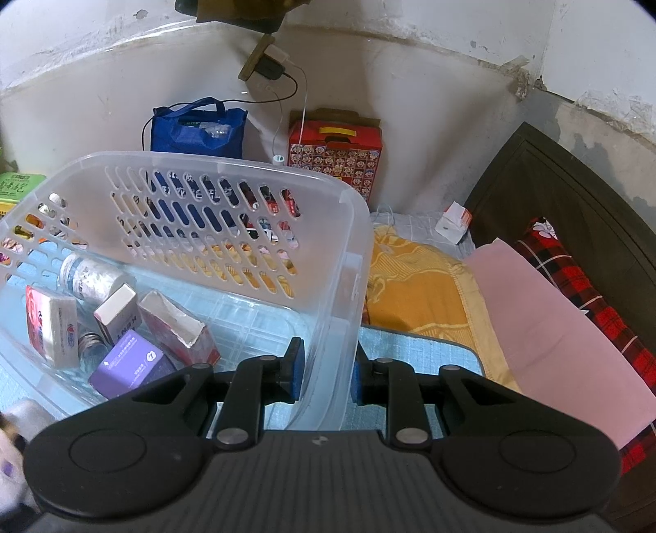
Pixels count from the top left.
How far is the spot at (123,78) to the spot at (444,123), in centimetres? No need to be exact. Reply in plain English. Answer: From the spot at (123,78) to the spot at (444,123) it is 94 cm.
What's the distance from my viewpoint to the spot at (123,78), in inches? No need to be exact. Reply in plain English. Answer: The spot at (123,78) has a depth from the camera of 22 in.
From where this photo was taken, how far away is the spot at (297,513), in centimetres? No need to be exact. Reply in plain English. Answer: Along the camera's viewing axis, the spot at (297,513) is 4 cm out.
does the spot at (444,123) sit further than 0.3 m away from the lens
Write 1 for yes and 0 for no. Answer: 1
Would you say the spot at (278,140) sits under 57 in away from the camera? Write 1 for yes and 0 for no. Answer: 1
